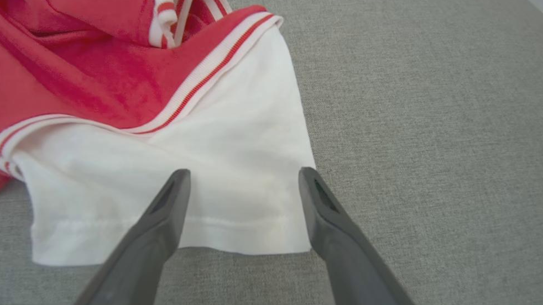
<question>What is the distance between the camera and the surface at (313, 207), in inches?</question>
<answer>Roughly 3.6 inches.</answer>
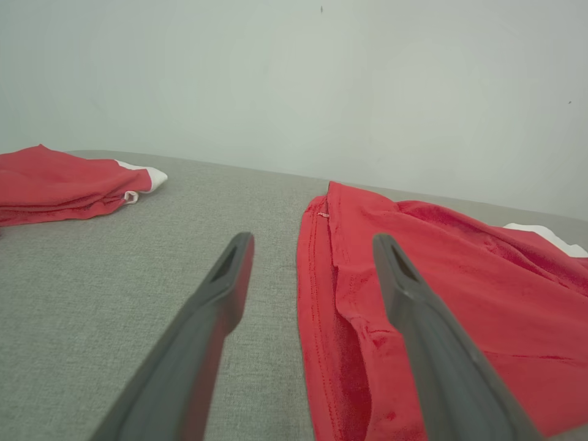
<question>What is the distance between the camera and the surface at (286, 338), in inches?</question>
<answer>Roughly 8.3 inches.</answer>
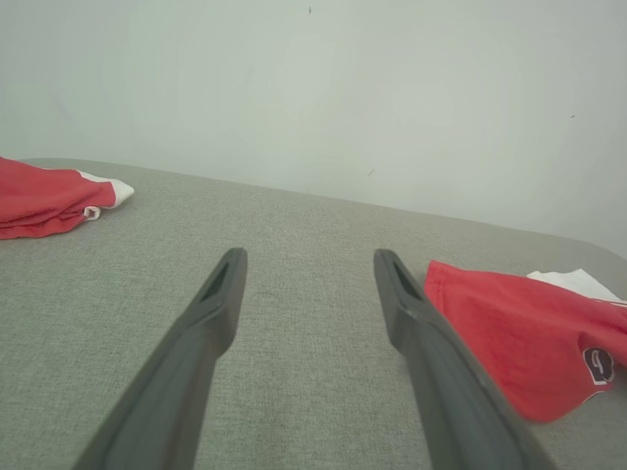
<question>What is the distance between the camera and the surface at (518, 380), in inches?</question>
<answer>Roughly 8.7 inches.</answer>
